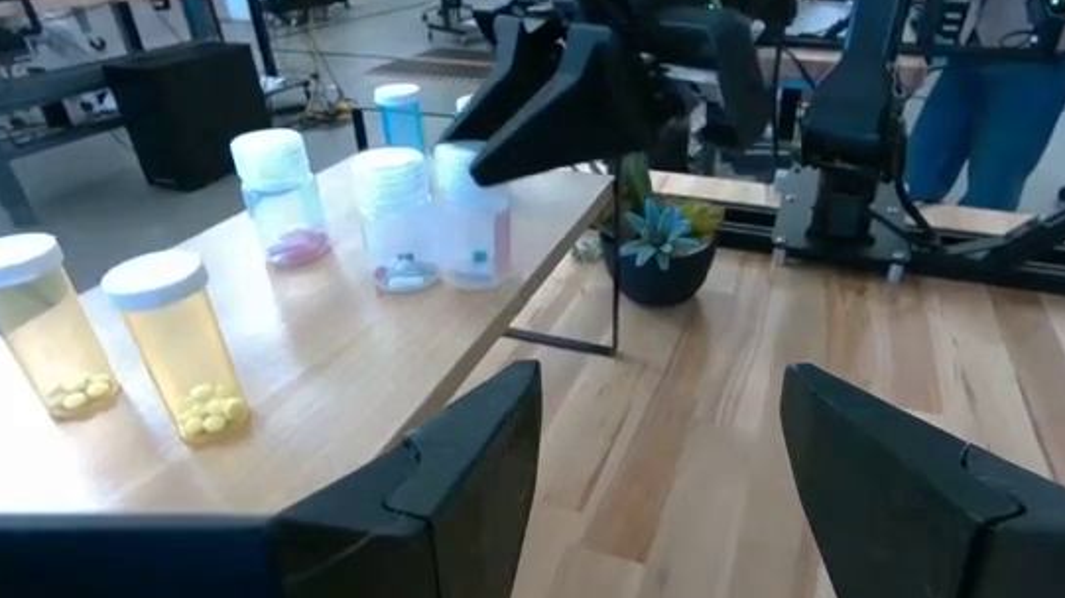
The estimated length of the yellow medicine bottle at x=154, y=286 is 6.8 cm.
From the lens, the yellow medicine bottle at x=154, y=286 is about 18.9 cm away.
